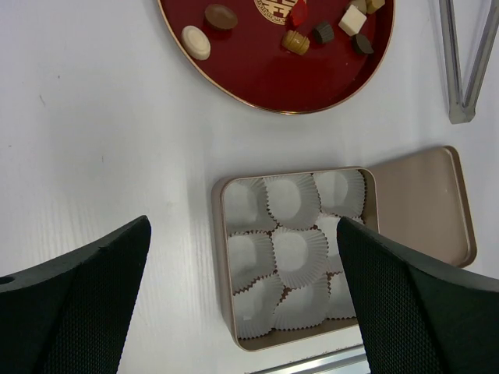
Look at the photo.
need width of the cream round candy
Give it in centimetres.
2.7 centimeters

